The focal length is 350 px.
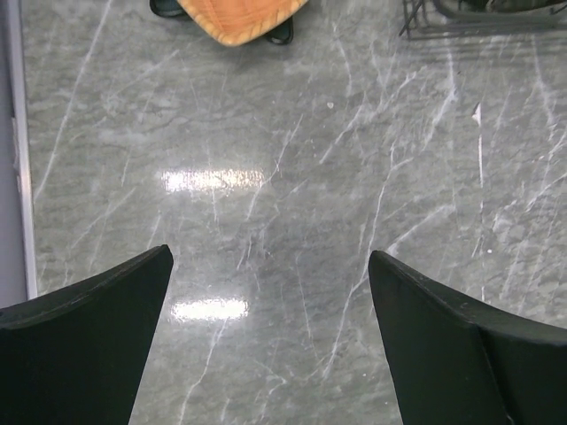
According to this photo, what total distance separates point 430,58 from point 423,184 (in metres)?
0.15

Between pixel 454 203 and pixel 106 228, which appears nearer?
pixel 106 228

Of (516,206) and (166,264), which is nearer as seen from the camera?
(166,264)

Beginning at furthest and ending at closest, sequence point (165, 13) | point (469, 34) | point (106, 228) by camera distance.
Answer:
point (469, 34) → point (106, 228) → point (165, 13)

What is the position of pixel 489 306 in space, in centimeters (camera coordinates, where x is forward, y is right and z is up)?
(8.6, 5.2, -2.3)

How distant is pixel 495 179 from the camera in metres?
0.41

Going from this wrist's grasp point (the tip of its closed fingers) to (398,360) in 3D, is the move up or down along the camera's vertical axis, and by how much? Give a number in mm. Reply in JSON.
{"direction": "down", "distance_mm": 30}

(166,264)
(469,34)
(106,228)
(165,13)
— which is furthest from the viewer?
(469,34)

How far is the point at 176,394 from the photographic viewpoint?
0.38m

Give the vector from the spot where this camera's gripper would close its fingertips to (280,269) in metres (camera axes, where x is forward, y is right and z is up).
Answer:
(0.241, 0.004, -0.044)

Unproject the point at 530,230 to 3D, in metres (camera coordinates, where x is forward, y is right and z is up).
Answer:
(0.415, 0.300, -0.019)

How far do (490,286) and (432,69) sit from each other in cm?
26.6

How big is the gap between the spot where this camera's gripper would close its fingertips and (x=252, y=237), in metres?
0.24

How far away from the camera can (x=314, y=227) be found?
392 mm

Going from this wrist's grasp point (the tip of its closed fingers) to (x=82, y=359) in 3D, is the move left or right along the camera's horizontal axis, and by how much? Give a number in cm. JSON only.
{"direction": "left", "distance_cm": 4.4}

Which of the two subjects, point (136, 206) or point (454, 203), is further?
point (454, 203)

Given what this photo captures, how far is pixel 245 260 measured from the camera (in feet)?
1.27

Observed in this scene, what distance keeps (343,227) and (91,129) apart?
294 millimetres

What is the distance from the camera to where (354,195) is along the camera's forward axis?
395 millimetres

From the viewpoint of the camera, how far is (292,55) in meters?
0.39

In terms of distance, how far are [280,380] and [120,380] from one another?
0.32 meters

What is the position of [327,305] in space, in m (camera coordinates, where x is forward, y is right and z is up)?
(0.396, 0.051, -0.104)

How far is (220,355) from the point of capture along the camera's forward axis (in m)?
0.39

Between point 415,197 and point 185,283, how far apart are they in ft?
0.91

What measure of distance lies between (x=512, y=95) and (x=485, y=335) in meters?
0.45

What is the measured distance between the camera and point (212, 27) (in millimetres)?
314

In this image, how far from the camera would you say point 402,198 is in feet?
1.31
